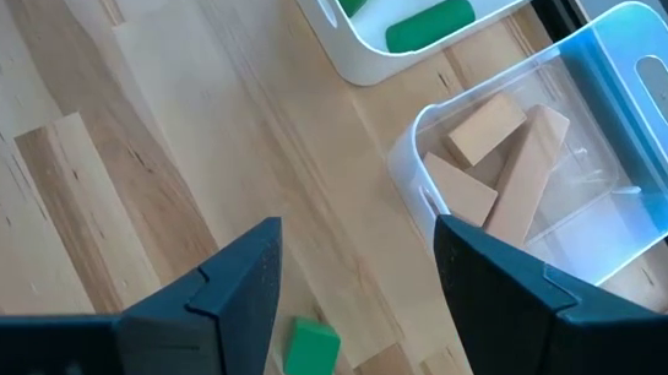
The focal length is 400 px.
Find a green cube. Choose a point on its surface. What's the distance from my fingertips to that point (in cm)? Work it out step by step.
Where the fingertips would meet: at (362, 231), depth ≈ 10.9 cm
Green cube: at (311, 348), depth ≈ 24.8 cm
Ahead = object depth - fingertip depth = 24.8 - 10.9 = 13.9 cm
Right of the fingertips ≈ -1.8 cm
Down from the fingertips ≈ 9.7 cm
Total distance = √(ahead² + right² + down²) = √(13.9² + (-1.8)² + 9.7²) = 17.0 cm
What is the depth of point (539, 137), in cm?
30.2
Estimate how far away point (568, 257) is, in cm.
31.3
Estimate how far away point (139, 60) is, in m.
0.285
